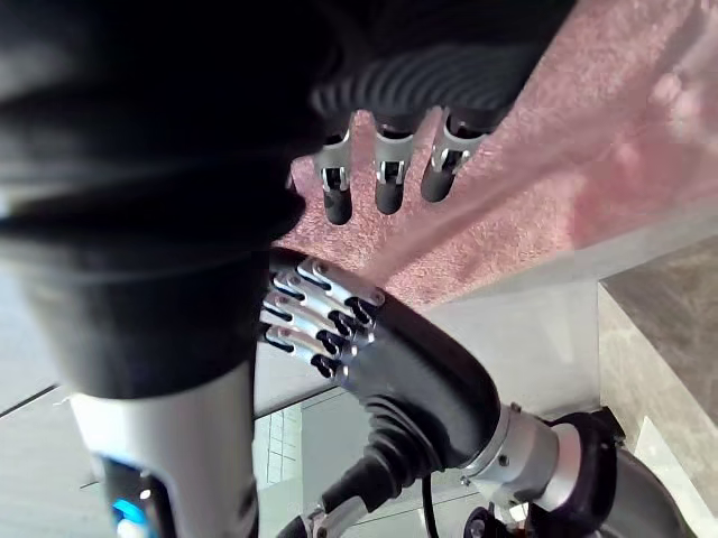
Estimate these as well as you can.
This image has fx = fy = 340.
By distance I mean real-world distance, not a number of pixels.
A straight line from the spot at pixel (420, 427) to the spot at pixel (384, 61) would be 0.190 m long.
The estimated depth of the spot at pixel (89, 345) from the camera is 0.052 m.
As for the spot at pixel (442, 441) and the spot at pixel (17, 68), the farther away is the spot at pixel (442, 441).
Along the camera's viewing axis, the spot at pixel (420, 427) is 0.197 m out.
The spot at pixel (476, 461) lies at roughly 0.197 m from the camera.
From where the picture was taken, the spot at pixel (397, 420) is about 0.199 m away.
